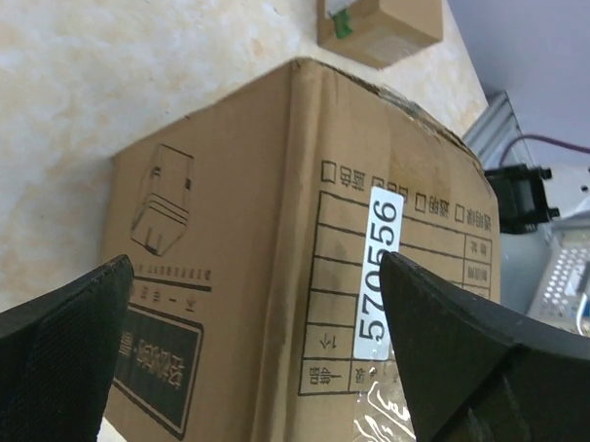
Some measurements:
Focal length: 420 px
Compared with the fingertips, the box near 240,213 sits off to the side by 0.7 cm left.
Lining my fingers up with the white shipping label near 373,344 takes a sideways move of 4.6 cm right.
The remaining forward travel before the fingers are even with the box near 240,213 is 2.9 cm.
Looking through the camera, the white shipping label near 373,344 is about 16.7 cm away.
